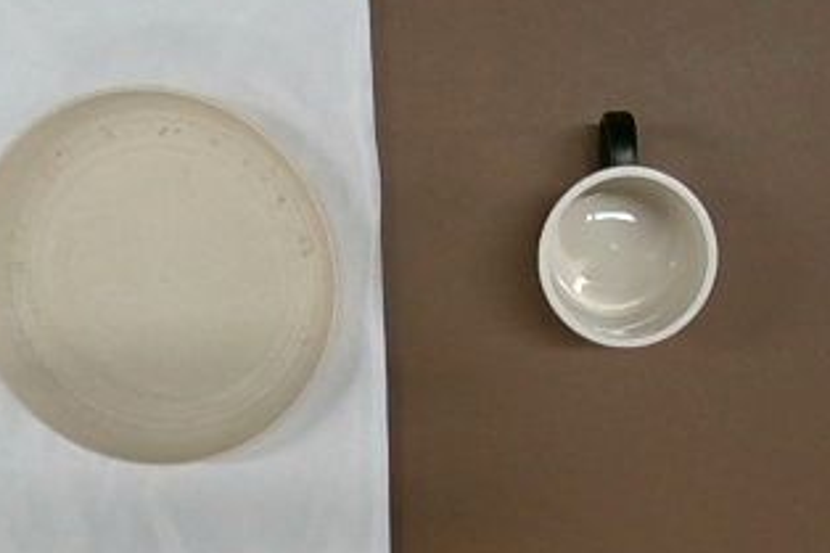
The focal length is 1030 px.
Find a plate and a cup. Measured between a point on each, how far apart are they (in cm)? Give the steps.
Plate: pixel (149, 257), depth ≈ 62.5 cm
Cup: pixel (630, 236), depth ≈ 60.8 cm
Offset across the image ≈ 29.2 cm
Depth offset = 62.5 − 60.8 = 1.7 cm
Distance = √(offset across the image² + depth offset²) = √(29.2² + 1.7²) = 29.2 cm
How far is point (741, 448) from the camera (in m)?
0.64
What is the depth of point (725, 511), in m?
0.65
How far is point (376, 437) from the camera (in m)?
0.65
